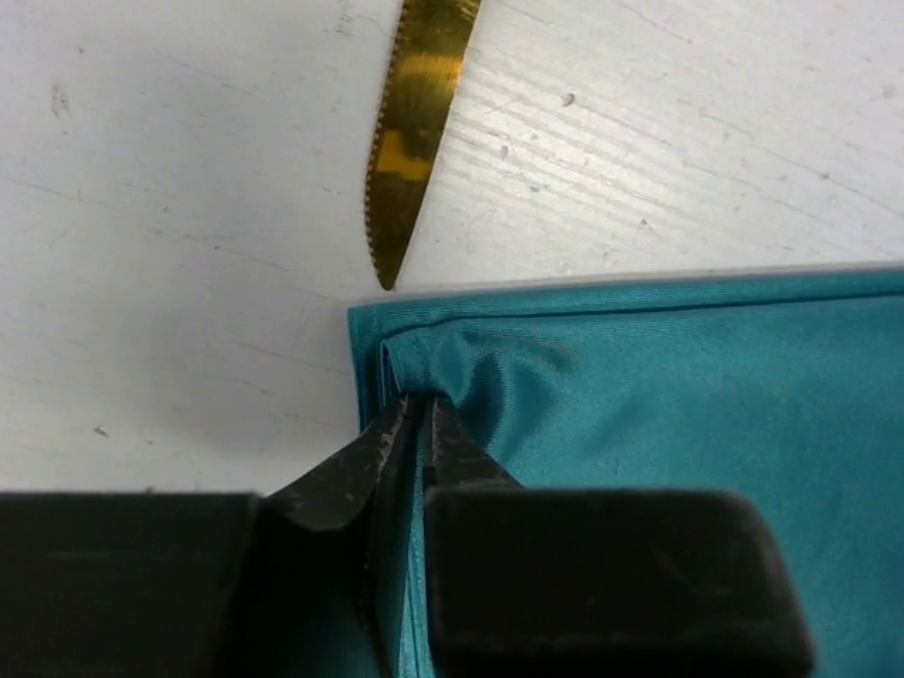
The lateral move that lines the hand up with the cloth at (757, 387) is 9.9 cm to the right.
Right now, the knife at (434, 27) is 9.1 cm from the gripper tips.
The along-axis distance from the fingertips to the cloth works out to 1.2 cm.
